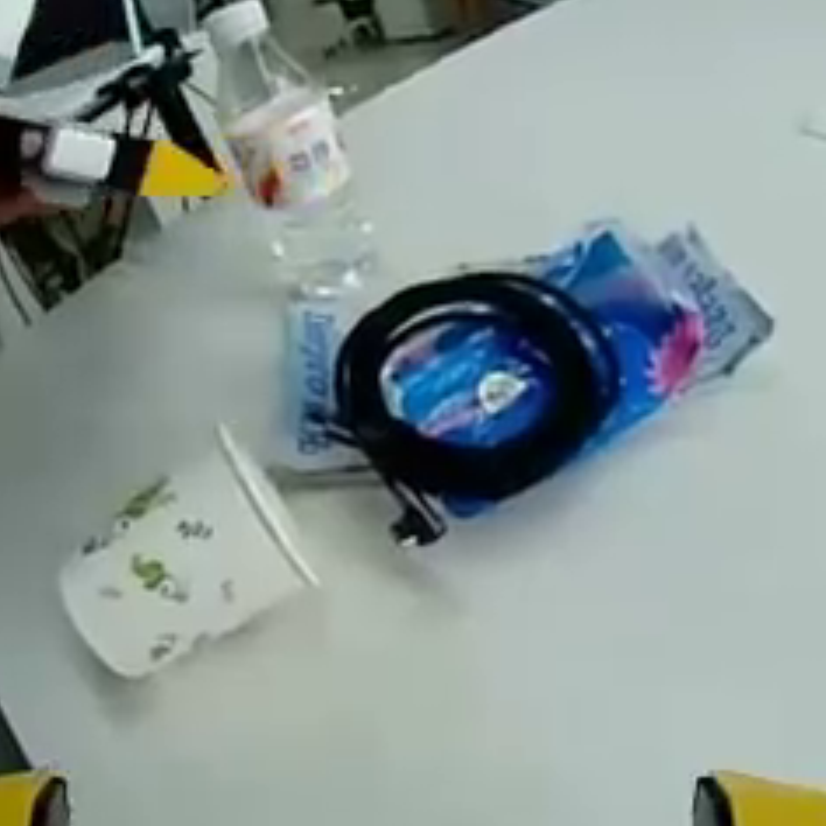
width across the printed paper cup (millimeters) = 55
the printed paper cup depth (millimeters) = 236
